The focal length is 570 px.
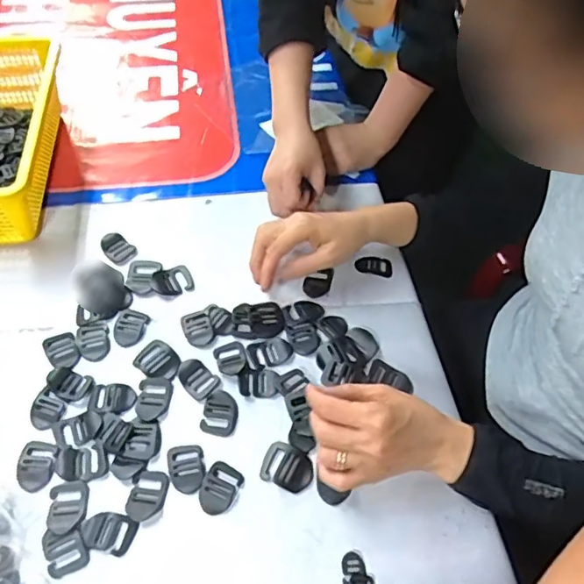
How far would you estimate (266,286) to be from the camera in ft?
1.938

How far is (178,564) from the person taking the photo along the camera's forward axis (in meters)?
0.470

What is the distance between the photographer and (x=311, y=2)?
0.703 metres

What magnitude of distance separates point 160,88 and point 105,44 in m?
0.166

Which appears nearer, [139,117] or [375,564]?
[375,564]

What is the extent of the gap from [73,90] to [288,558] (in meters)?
0.687

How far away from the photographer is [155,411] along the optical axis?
0.542 meters

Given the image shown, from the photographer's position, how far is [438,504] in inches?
19.75

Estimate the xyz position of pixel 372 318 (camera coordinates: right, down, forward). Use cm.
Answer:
(8.5, 2.8, 60.8)

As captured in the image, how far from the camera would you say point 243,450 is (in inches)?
20.50

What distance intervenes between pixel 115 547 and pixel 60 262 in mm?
325

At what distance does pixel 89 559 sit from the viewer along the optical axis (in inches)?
18.26

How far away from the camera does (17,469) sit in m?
0.502

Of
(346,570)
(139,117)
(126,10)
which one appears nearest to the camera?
(346,570)

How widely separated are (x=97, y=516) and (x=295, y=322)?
0.852 ft

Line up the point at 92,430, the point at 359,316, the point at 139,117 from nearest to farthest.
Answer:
the point at 92,430 → the point at 359,316 → the point at 139,117

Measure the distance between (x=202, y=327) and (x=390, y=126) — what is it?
351 millimetres

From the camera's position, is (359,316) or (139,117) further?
(139,117)

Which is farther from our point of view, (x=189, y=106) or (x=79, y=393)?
(x=189, y=106)

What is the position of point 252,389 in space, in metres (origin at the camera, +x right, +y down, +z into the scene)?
(-0.039, 0.095, 0.558)

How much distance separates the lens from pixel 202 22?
0.941m

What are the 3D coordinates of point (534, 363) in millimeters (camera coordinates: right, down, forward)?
(257, 76, 608)

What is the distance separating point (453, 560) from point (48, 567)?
0.328 metres
